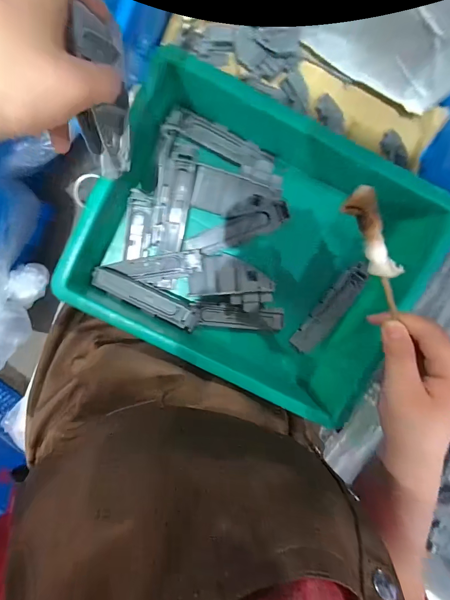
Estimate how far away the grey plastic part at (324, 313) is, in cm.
38.1
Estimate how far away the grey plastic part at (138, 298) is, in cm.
37.0
